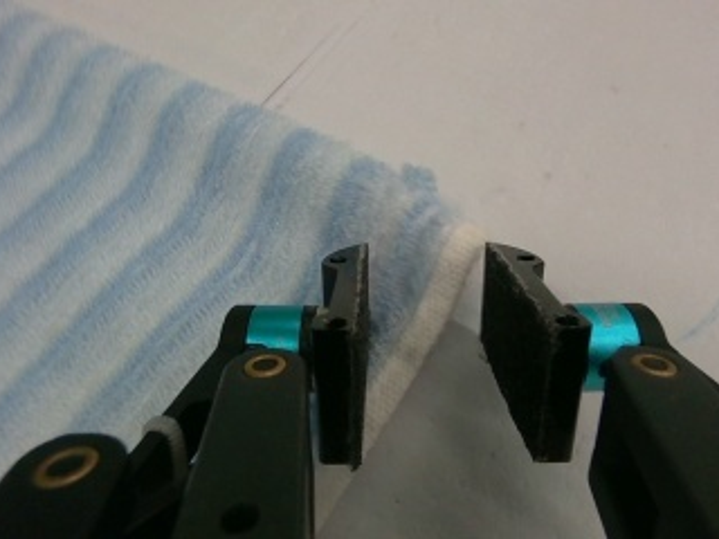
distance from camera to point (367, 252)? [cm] 9.4
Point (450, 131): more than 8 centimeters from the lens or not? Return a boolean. True
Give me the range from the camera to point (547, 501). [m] 0.092
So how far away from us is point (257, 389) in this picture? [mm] 63
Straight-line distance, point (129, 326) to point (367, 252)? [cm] 6.3
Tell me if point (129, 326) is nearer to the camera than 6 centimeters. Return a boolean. False
